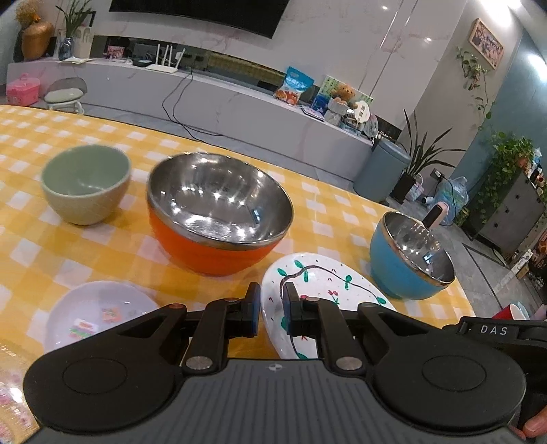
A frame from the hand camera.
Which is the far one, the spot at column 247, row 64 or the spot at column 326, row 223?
the spot at column 247, row 64
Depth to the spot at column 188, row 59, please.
135 centimeters
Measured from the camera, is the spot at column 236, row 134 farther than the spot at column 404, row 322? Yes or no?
yes
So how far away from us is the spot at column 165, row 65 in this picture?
132 centimeters
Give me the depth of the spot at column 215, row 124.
146 centimeters
